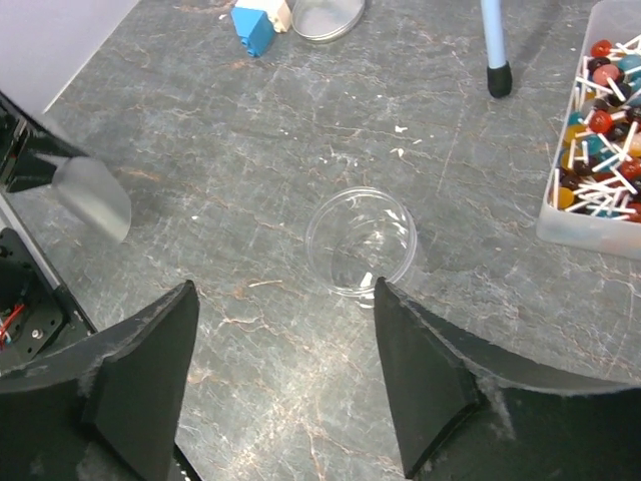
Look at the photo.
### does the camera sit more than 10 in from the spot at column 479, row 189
Yes

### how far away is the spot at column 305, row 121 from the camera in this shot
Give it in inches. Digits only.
17.7

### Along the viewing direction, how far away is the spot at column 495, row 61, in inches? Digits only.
14.3

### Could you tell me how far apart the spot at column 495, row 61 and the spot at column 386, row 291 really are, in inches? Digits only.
12.1

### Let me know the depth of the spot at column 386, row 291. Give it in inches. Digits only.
5.3

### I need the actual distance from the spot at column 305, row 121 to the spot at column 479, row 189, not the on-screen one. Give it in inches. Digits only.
7.4

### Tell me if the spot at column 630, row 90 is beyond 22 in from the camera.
No

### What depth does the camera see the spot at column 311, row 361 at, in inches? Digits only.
14.2

